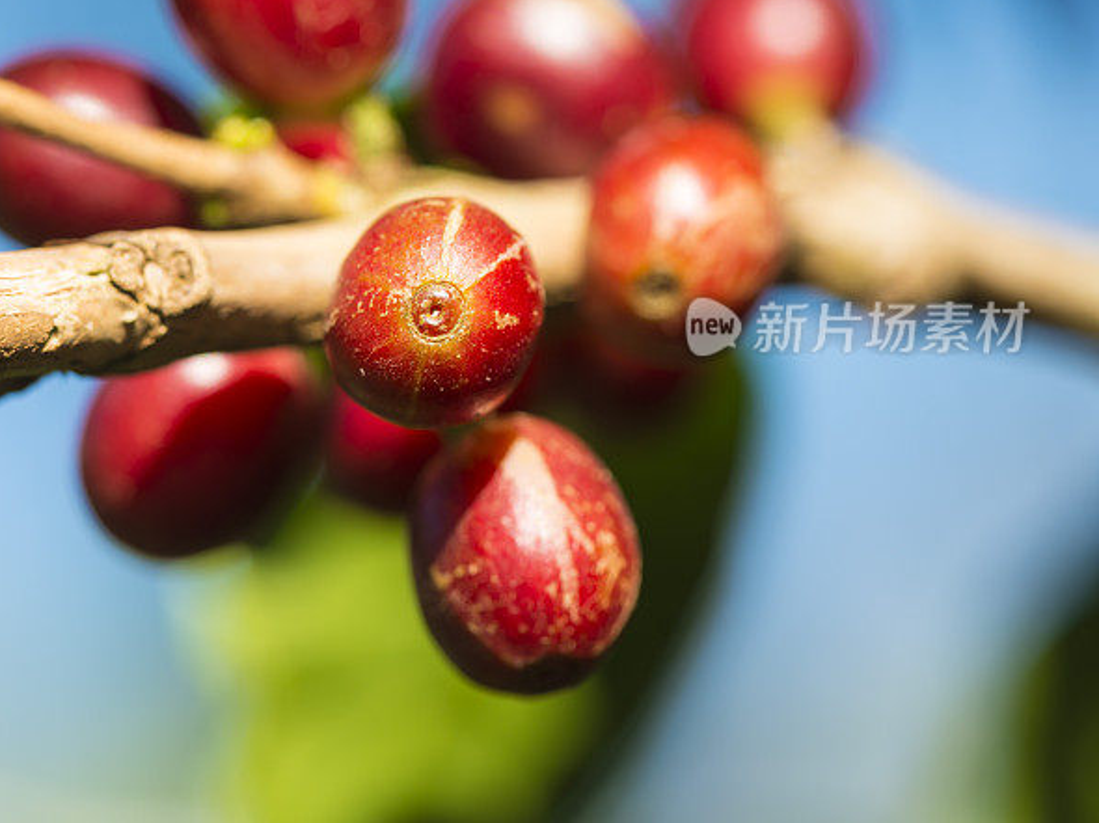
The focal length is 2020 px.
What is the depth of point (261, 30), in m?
0.135
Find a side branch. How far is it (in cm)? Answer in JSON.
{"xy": [112, 138], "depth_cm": 11.1}
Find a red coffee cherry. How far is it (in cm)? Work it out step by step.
Location: (524, 555)
Edge pixels: (505, 416), (541, 691)
Size in the image = √((541 - 505)² + (691 - 416)²) = 277 px
Real size ≈ 1.6 cm
Distance = focal length × real size / size in the image = 2020 × 1.6 / 277 = 11.7 cm
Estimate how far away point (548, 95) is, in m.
0.147
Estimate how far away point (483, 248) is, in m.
0.102
